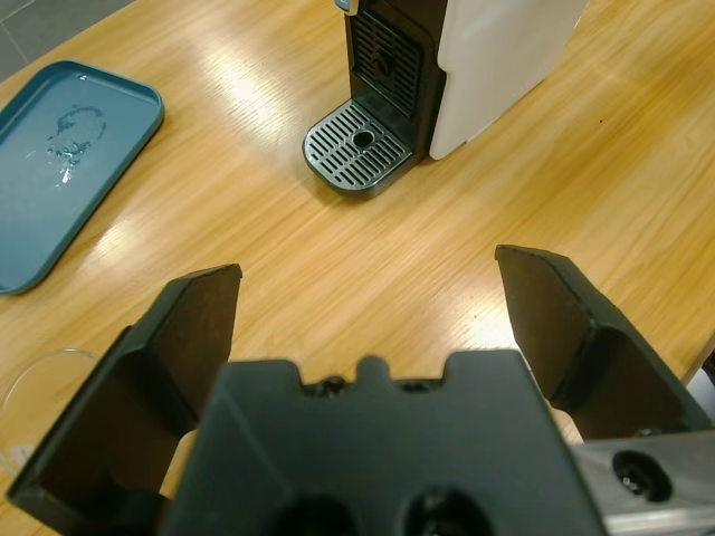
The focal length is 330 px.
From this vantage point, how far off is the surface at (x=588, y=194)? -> 0.309 metres
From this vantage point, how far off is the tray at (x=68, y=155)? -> 0.320 metres
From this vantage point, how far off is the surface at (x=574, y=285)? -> 0.082 metres
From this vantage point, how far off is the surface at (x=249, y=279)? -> 0.286 metres
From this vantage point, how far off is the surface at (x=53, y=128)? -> 0.331 metres
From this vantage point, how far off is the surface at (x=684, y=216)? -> 0.302 metres
